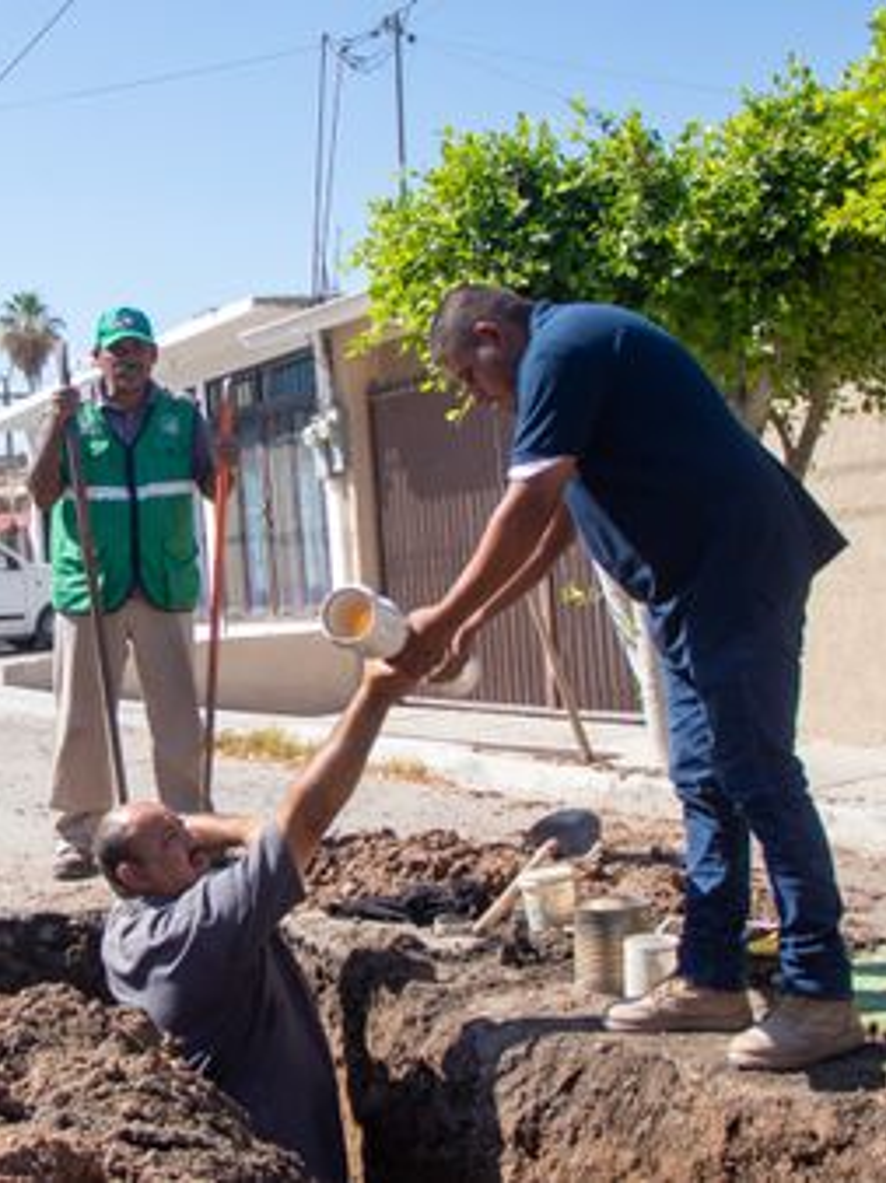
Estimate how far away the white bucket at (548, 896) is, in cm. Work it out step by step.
Opposite edges: (547, 864), (547, 936)
True span: about 19.3 cm
Apparent span = 936 - 864 = 72 px
Focal length: about 1780 px
Depth = focal length * true span / apparent span = 1780 * 19.3 / 72 = 477.1 cm
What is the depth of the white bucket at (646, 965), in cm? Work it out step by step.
Opposite edges: (639, 933), (639, 997)
True span: about 14.6 cm
Apparent span = 997 - 933 = 64 px
Depth = focal length * true span / apparent span = 1780 * 14.6 / 64 = 406.1 cm
